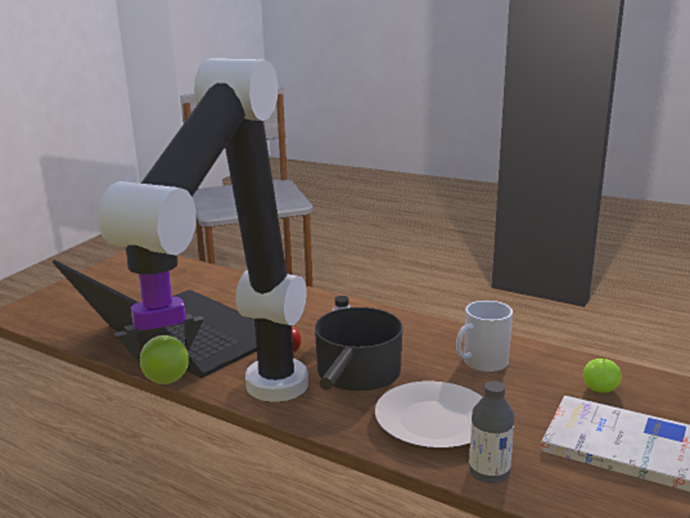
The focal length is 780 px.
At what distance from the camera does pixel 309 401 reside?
144.6 cm

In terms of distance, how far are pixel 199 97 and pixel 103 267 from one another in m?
1.001

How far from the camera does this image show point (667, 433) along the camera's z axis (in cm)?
131.4

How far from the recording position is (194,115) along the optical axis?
1.134 m

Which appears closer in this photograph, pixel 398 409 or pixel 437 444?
pixel 437 444

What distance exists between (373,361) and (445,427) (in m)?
0.183

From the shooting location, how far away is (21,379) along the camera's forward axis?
2.714 metres

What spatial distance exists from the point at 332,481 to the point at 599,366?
3.253ft

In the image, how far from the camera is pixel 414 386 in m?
1.461

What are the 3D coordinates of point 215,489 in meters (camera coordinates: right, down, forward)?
(-0.363, 0.646, 2.157)

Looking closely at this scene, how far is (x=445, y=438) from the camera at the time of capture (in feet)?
4.357

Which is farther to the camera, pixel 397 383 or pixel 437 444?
pixel 397 383

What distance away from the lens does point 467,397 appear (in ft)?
4.688

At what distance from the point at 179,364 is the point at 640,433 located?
761mm

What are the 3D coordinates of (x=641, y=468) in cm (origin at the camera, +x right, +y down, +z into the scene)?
(45.4, 32.2, 123.3)

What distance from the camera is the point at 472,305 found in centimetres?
156.6

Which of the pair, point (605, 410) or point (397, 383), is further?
point (397, 383)

